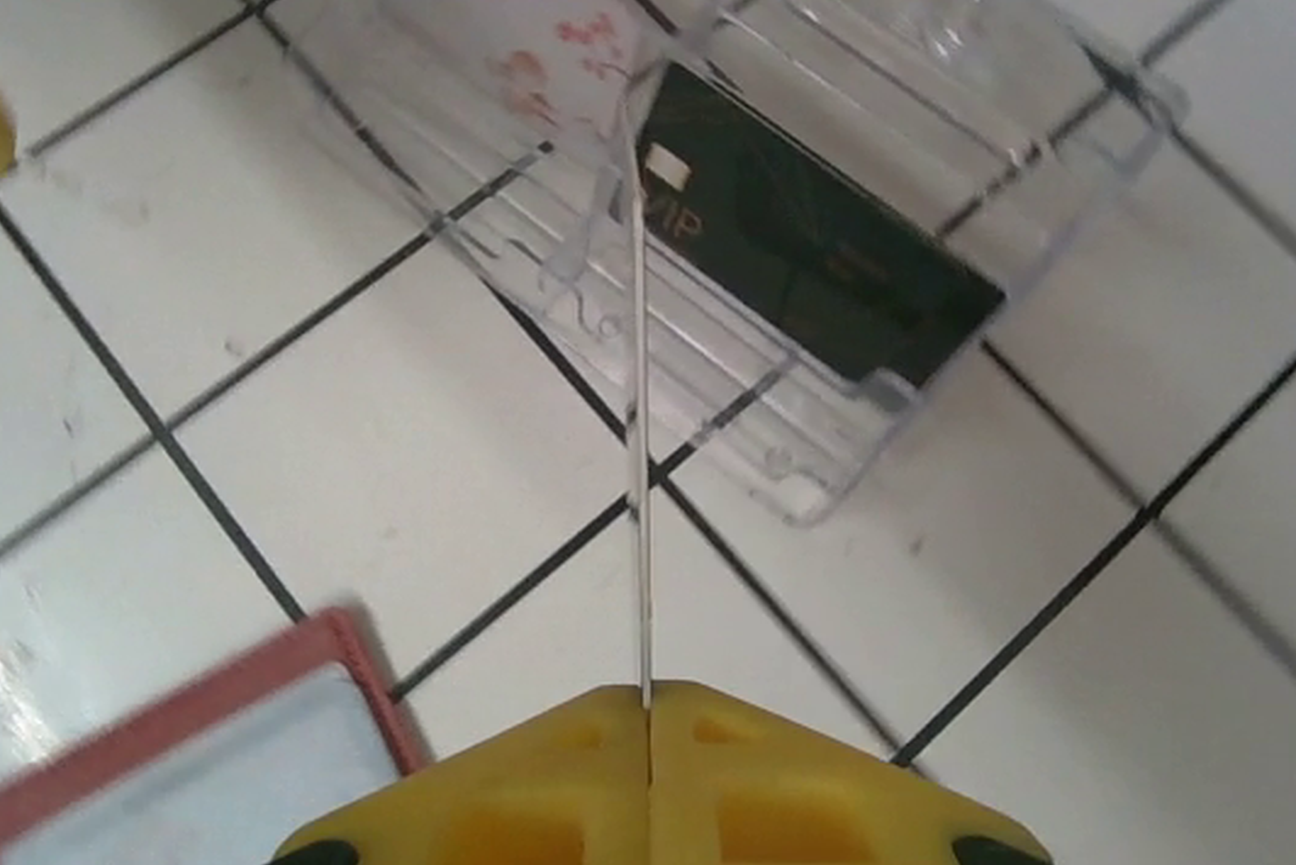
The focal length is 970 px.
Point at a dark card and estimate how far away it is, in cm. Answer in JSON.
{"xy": [768, 220], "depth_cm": 23.5}
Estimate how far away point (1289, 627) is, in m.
0.266
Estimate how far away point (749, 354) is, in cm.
28.2
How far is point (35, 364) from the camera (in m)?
0.275
